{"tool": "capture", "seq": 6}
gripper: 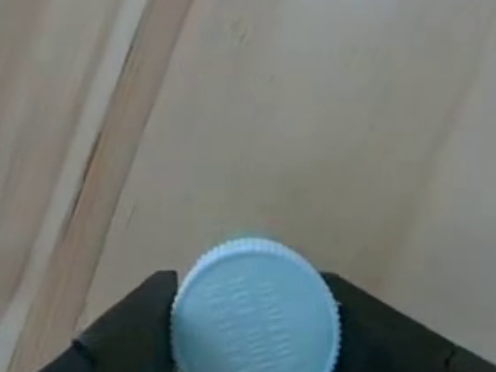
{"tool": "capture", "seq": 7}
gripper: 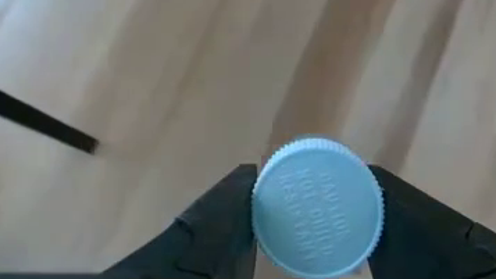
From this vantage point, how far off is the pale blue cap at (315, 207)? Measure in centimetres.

8.6

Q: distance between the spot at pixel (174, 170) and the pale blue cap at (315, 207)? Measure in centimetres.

22.3

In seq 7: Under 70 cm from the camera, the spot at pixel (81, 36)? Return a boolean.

true

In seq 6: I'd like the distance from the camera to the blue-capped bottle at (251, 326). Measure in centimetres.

8.9

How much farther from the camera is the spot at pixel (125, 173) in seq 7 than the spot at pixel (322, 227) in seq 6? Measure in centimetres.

14.4

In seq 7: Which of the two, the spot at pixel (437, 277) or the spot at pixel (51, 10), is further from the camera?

spot at pixel (51, 10)

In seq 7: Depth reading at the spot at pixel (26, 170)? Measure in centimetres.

31.6

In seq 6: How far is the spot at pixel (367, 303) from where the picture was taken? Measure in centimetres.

9.1

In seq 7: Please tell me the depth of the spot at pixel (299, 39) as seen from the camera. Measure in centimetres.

30.6

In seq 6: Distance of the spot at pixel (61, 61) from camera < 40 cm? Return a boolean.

true

